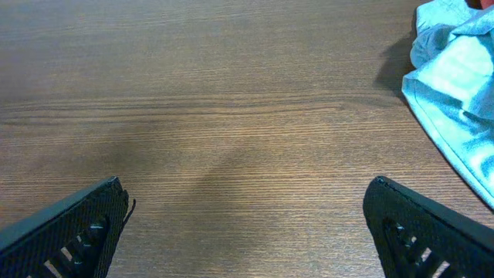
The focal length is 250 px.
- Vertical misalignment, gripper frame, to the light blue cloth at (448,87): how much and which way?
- up 2.0cm
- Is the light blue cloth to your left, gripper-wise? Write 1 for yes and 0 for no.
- 0
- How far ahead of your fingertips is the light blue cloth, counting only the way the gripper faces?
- 15.1cm
